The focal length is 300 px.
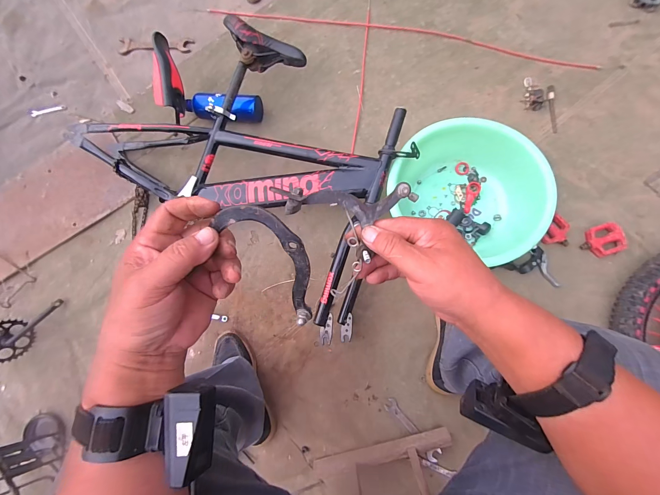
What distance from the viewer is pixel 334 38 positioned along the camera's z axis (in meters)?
0.914

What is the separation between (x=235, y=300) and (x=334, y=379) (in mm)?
325

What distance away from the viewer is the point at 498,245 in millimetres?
725

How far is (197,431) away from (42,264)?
3.072 ft

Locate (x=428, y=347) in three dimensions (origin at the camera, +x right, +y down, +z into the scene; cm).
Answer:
(24.1, 24.5, 72.3)

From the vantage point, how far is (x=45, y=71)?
36.68 inches

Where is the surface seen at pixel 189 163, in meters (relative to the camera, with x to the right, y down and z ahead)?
(-0.417, -0.251, 0.881)

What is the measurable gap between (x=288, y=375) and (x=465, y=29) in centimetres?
110.2

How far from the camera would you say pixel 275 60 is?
0.781 meters

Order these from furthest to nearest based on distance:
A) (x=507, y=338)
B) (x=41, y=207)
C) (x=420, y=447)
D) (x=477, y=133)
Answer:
(x=41, y=207) > (x=477, y=133) > (x=420, y=447) > (x=507, y=338)

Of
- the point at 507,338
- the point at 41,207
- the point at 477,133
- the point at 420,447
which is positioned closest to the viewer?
the point at 507,338

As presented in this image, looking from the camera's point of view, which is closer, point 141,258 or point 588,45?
point 141,258

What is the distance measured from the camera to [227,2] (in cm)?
95.4

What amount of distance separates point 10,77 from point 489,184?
1.474 m

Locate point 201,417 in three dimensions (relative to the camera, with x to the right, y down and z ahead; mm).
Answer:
(-97, 128, 224)

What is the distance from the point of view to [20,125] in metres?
0.905

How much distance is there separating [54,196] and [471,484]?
3.782 feet

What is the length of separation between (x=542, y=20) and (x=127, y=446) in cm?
132.5

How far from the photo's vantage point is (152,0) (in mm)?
957

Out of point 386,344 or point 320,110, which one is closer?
point 386,344

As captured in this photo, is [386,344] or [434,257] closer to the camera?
[434,257]

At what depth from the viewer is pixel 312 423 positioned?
0.711 metres

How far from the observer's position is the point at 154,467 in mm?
228
